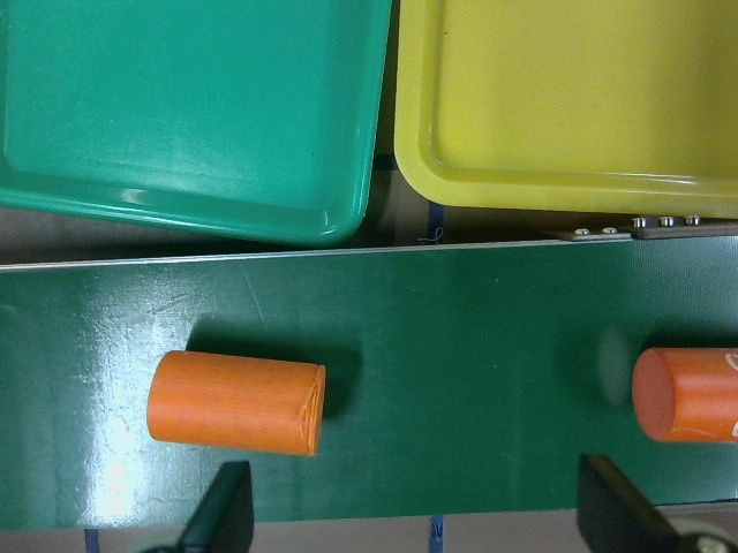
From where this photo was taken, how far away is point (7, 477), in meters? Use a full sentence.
Point (7, 477) lies at roughly 0.292 meters from the camera.

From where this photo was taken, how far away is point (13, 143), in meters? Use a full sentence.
Point (13, 143) lies at roughly 0.332 meters from the camera.

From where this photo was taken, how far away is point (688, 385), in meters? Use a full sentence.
Point (688, 385) lies at roughly 0.256 meters from the camera.

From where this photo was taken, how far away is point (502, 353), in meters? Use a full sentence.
Point (502, 353) lies at roughly 0.284 meters from the camera.

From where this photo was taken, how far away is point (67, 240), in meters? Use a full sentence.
Point (67, 240) lies at roughly 0.345 meters from the camera.

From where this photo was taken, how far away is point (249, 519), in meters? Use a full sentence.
Point (249, 519) lies at roughly 0.143 meters from the camera.

